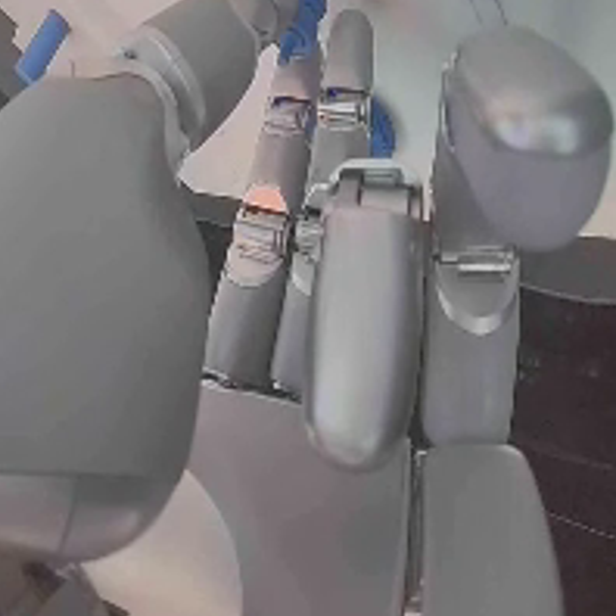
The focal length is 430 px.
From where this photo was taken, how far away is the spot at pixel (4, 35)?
295 mm
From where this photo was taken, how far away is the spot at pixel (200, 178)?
354 mm
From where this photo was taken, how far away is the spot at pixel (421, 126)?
162 mm
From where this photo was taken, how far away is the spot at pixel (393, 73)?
144 mm
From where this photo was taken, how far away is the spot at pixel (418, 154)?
178 mm
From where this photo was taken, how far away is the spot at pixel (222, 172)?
319 mm
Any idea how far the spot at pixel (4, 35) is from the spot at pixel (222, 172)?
254 mm
